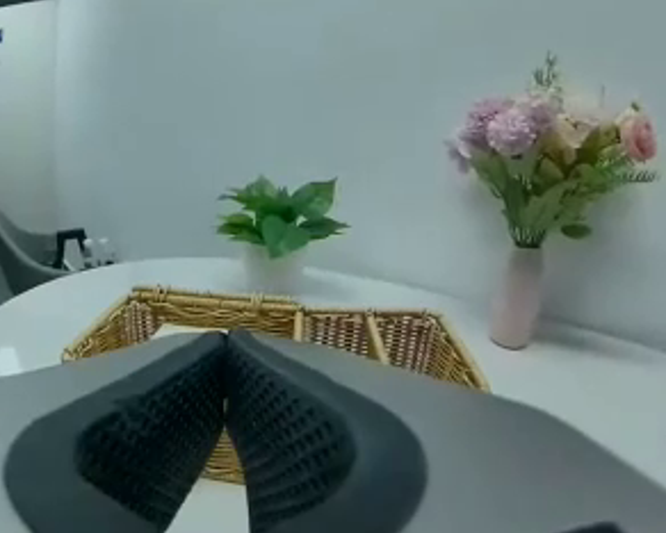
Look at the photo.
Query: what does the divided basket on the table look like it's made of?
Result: it looks like it's made of wicker or rattan.
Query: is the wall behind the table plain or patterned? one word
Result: plain
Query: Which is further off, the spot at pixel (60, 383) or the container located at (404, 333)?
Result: the container located at (404, 333)
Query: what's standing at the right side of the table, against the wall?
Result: a pink vase of flowers
